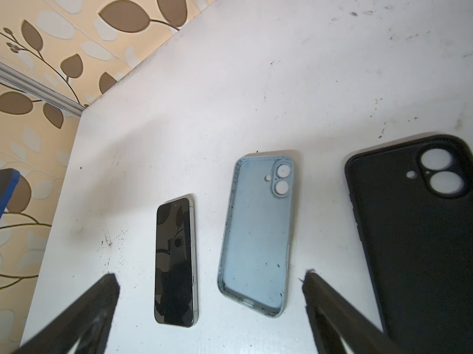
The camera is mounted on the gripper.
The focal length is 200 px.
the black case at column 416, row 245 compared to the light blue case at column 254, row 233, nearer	The black case
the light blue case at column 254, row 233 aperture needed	76 mm
